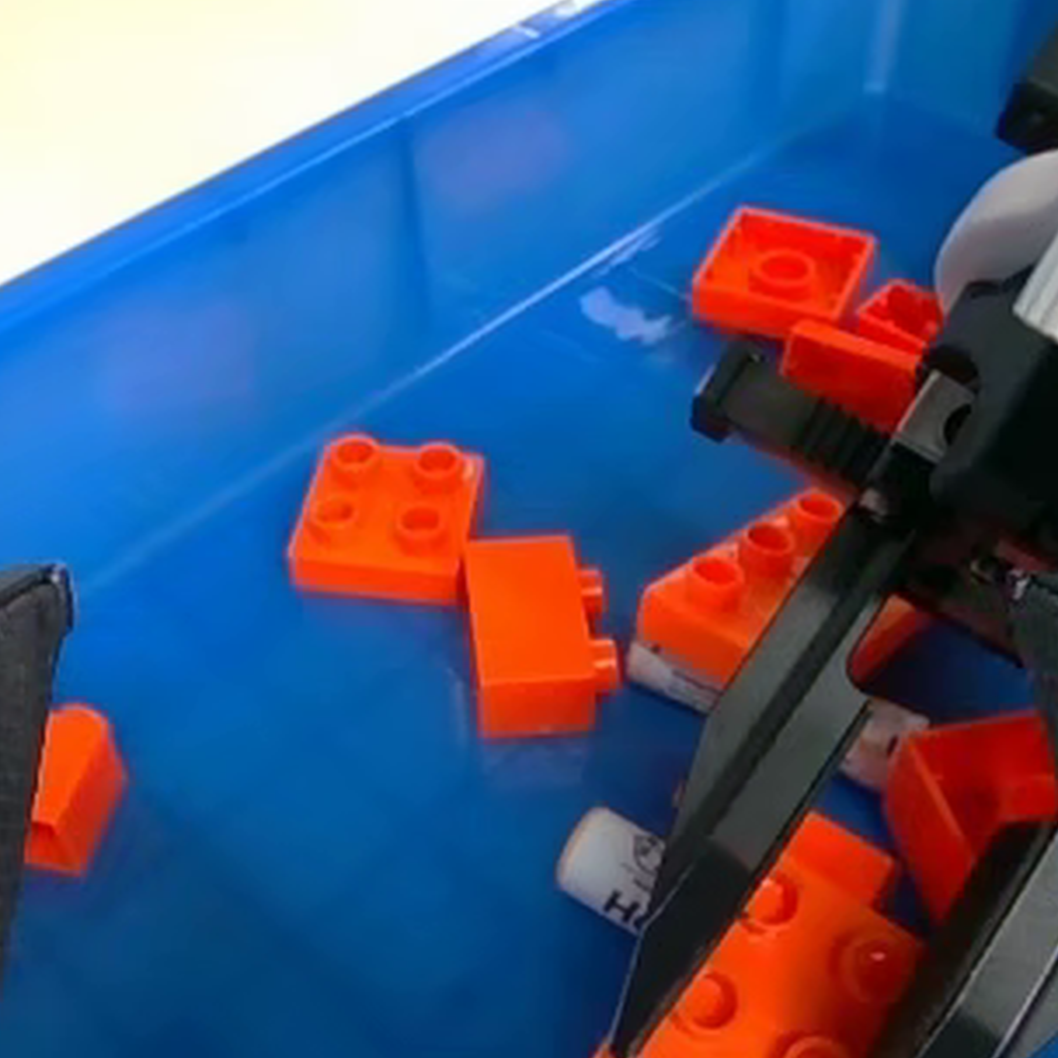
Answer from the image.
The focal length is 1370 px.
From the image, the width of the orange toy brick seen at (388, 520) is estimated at 1 inch.
